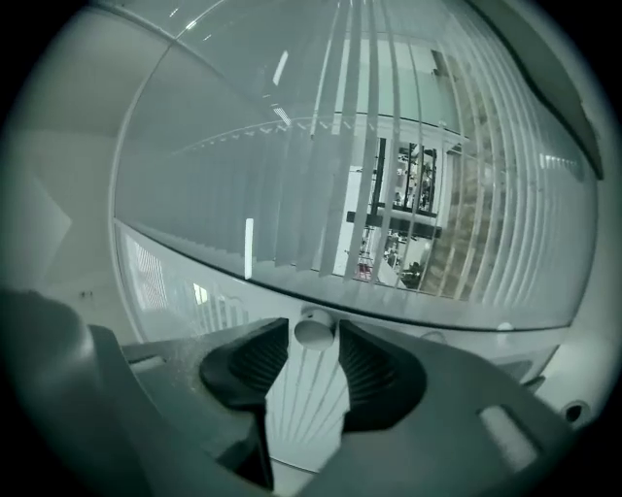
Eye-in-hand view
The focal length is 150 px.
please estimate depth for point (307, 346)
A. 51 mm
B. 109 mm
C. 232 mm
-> B. 109 mm
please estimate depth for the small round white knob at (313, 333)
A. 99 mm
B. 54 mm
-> A. 99 mm
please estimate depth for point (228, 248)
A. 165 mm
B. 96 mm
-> A. 165 mm
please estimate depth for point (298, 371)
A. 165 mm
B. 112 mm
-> A. 165 mm
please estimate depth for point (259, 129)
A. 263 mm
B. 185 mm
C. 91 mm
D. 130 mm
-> D. 130 mm
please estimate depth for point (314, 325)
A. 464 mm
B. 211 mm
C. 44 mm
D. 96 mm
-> D. 96 mm
